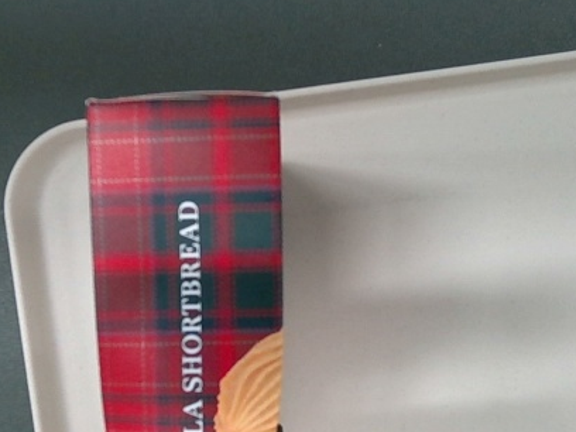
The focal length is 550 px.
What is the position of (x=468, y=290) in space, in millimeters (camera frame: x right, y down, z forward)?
(75, 32, 235)

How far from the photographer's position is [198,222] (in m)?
0.117

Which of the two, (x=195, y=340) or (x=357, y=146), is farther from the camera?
(x=357, y=146)

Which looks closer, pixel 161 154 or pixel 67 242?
pixel 161 154

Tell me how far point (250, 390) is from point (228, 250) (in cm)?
3.2

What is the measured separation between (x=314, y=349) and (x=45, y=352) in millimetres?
113

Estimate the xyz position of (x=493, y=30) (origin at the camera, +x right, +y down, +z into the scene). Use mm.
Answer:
(85, -77, 246)

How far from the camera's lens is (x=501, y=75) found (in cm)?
24.2

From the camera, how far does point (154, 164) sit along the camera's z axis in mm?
115

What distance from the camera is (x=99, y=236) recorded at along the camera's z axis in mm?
115

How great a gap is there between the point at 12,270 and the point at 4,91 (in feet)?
0.250

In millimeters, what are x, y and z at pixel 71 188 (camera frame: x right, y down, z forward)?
(-92, -12, 226)

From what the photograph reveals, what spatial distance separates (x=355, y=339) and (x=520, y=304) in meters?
0.071

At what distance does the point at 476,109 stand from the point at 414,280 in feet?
0.250

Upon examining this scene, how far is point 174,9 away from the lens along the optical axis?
0.237 metres

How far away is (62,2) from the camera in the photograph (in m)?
0.234

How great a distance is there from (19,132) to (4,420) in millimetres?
123

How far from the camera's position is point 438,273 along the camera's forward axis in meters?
0.234

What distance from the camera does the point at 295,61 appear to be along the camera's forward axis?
23.9 centimetres

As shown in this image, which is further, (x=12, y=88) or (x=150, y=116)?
(x=12, y=88)

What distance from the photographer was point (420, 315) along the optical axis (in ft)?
0.762
